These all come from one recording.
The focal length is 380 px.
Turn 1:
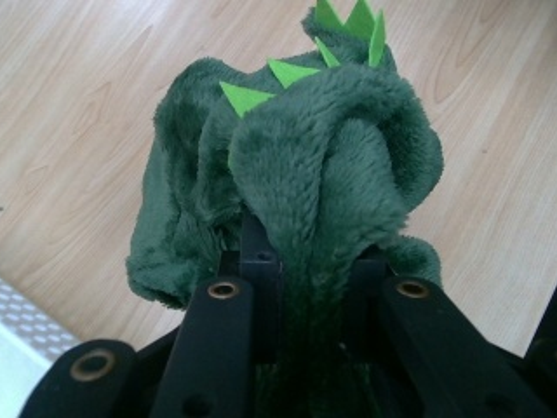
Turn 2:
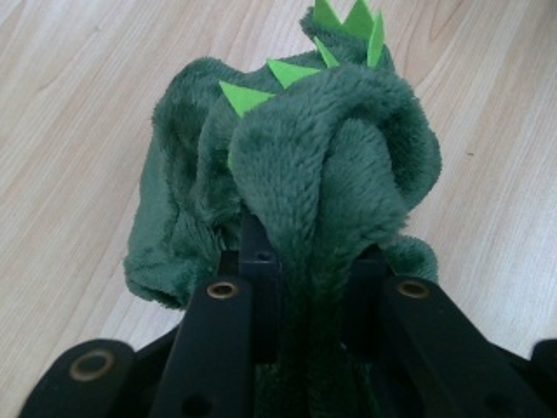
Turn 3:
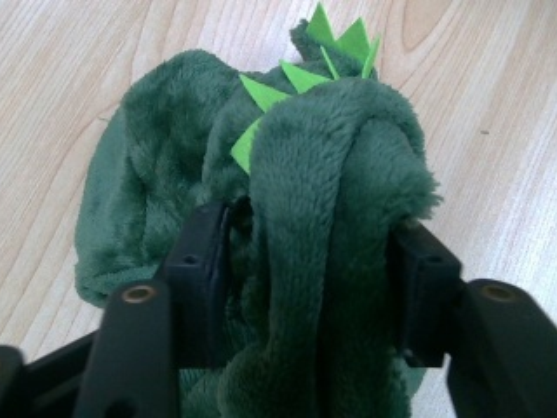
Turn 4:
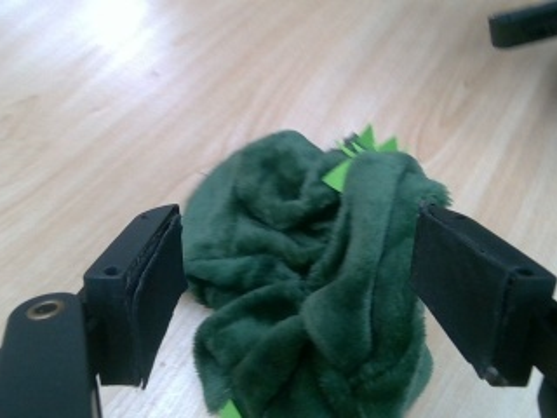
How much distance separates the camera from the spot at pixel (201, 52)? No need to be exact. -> Approximately 32cm
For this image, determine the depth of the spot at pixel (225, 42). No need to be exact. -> Approximately 32cm
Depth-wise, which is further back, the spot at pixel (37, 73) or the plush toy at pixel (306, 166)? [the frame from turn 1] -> The spot at pixel (37, 73)
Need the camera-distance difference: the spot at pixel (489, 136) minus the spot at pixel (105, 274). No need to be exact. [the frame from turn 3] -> Approximately 4cm
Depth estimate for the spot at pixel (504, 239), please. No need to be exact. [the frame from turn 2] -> Approximately 23cm
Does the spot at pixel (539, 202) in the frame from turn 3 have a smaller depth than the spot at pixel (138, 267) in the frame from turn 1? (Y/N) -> N
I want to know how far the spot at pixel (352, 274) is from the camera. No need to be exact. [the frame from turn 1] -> Approximately 8cm
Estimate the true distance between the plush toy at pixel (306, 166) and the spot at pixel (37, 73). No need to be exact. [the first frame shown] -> Approximately 39cm
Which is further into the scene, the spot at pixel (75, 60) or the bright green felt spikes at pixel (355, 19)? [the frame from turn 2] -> The spot at pixel (75, 60)
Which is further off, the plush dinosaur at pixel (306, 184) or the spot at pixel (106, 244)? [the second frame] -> The spot at pixel (106, 244)
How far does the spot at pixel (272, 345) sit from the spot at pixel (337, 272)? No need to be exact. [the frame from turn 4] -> Approximately 4cm
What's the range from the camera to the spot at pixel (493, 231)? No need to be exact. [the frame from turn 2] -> Approximately 23cm
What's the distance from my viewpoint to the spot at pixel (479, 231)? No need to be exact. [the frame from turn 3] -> Approximately 18cm
